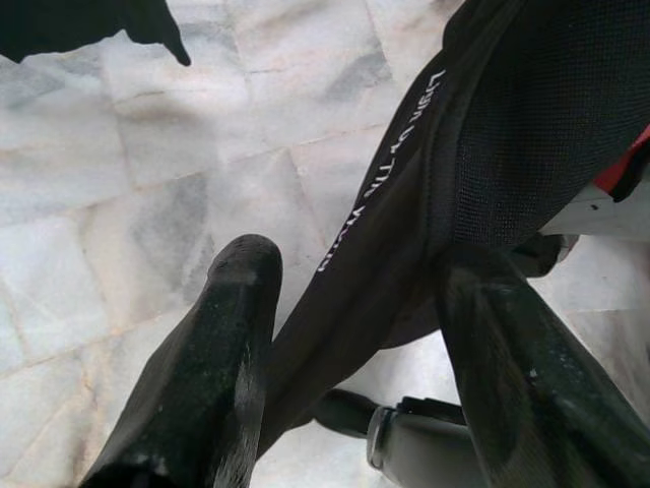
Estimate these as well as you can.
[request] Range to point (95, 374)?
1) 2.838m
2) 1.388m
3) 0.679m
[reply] 3
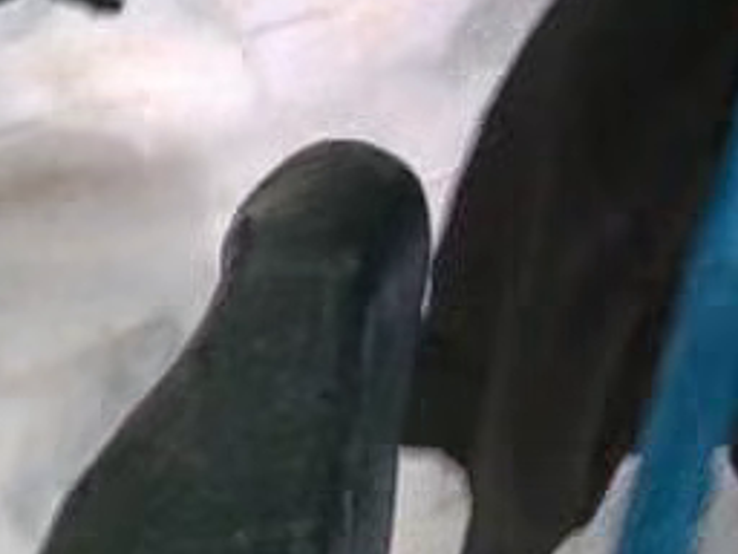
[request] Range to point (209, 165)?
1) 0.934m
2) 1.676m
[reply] 1
